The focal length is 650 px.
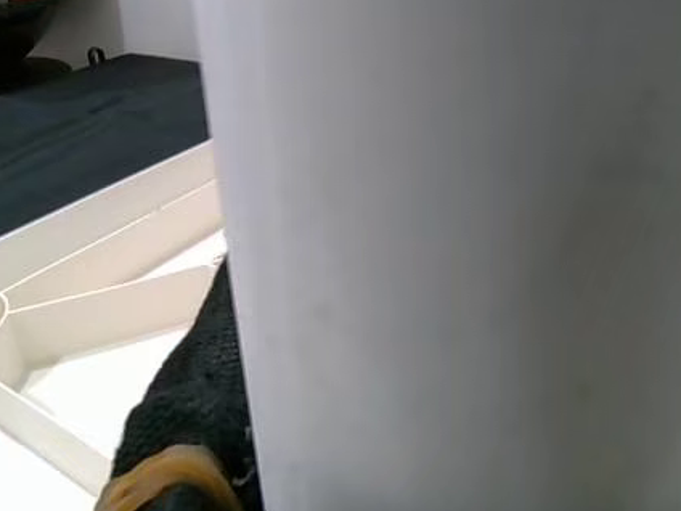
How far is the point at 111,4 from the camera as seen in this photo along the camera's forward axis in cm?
86.3

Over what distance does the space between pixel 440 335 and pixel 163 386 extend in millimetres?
33

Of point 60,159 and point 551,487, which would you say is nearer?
point 551,487

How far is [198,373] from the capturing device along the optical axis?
0.074 m

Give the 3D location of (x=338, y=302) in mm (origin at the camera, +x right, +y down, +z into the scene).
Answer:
(0, 4, 62)

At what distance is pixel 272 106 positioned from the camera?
2.29 inches

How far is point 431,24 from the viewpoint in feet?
0.169

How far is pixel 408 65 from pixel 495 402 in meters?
0.032

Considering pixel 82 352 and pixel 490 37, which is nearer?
pixel 490 37

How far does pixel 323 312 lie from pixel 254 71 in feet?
0.077

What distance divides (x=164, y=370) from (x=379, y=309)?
0.098ft

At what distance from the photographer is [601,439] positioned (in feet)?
0.208

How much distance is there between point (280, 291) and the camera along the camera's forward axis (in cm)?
6.6

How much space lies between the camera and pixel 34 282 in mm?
316

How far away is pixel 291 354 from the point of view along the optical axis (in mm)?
68

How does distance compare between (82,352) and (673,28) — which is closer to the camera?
(673,28)

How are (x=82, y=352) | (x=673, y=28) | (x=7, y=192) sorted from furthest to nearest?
(x=7, y=192) > (x=82, y=352) > (x=673, y=28)

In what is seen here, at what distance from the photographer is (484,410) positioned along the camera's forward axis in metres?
0.062

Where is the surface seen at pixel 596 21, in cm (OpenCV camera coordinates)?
(2.0, -1.9, 4.9)

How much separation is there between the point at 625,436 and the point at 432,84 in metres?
0.039

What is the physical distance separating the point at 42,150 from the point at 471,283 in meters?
0.612

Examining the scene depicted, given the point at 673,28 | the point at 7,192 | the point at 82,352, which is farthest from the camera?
the point at 7,192

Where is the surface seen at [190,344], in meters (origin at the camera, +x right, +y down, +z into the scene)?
(-0.018, 0.011, 0.079)
